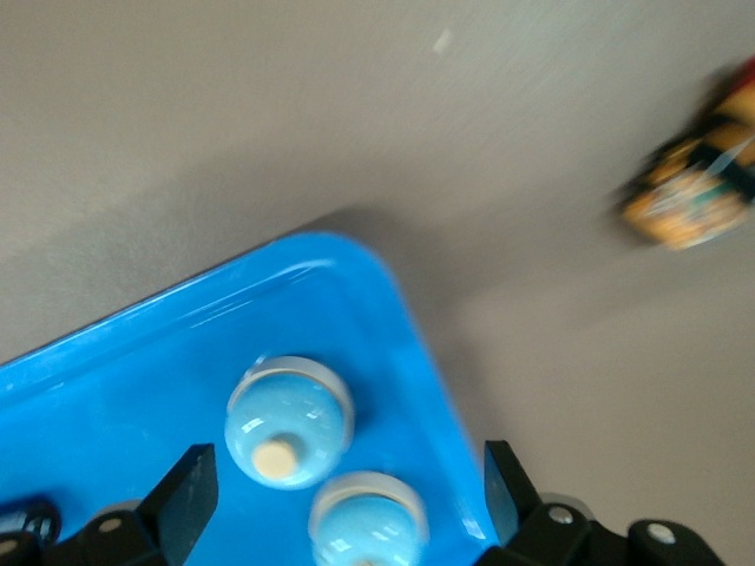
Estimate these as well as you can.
camera range to the tray at <140, 377>:
0.253 meters
the tray at <140, 377> side relative to gripper (left/right):
left
